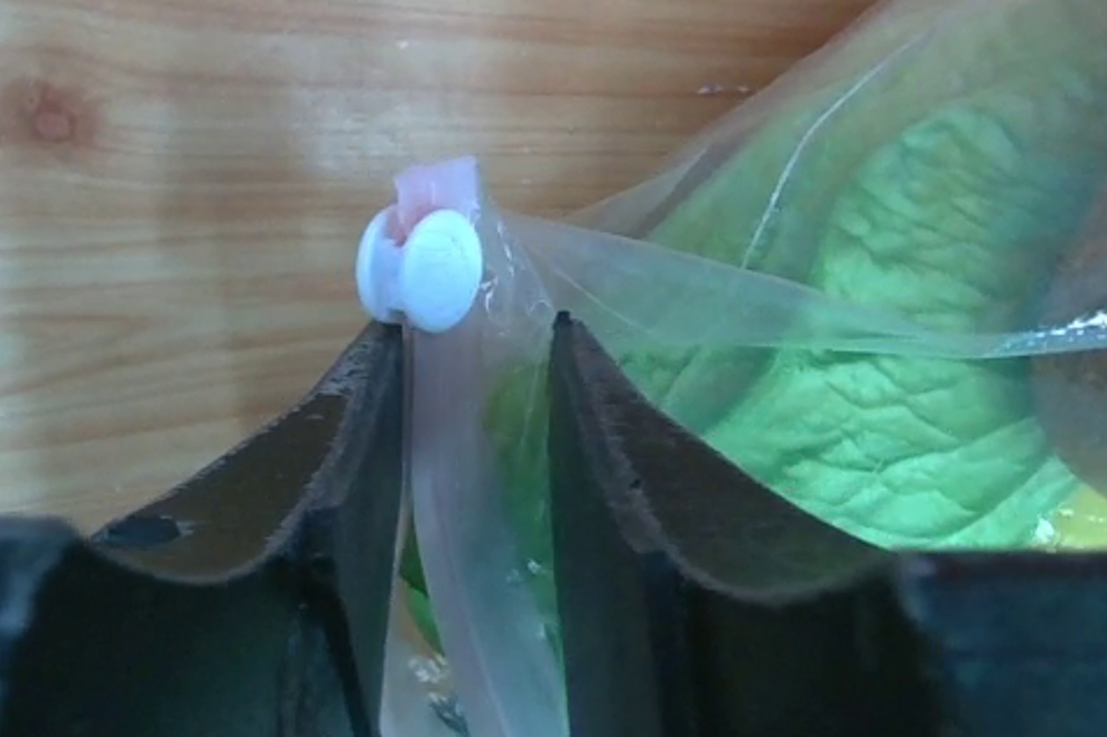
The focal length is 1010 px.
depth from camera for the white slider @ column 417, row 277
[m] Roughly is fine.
Around 0.13 meters.
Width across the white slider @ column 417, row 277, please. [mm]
Maybe 18 millimeters.
